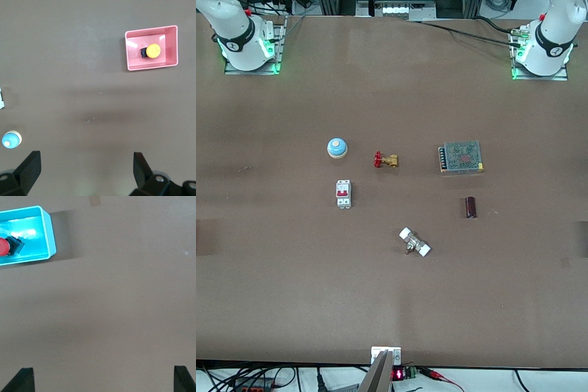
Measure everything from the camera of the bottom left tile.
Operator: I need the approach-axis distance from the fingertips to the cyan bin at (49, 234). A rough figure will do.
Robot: Roughly 14 inches
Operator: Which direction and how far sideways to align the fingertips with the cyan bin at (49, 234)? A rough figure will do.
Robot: Left 6 inches
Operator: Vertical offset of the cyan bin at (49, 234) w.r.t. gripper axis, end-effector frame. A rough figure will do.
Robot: Up 5 inches
